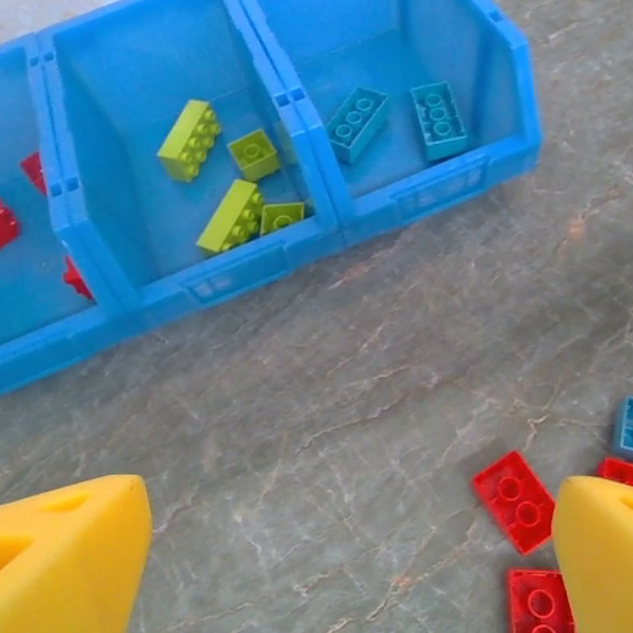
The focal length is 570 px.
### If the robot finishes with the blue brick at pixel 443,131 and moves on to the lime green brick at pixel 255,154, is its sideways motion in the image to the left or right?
left

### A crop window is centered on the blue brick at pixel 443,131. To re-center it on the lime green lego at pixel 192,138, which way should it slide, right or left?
left

